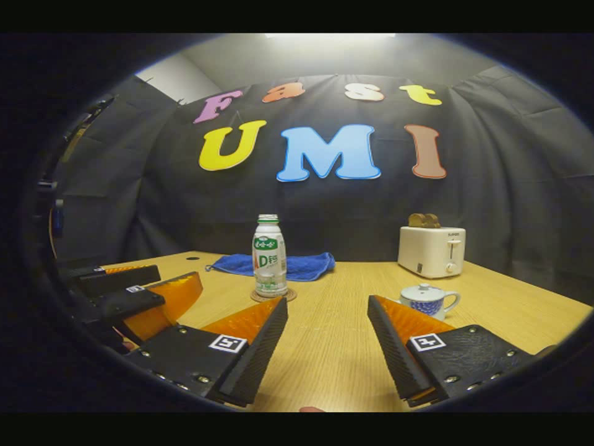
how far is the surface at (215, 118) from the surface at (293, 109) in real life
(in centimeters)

43.1 cm.

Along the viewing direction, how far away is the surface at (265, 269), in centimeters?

33.9 cm.

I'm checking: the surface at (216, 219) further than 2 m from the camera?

No.

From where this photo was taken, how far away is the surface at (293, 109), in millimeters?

695 mm.

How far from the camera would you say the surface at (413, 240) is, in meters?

0.471 m.

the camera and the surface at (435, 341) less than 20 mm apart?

No.

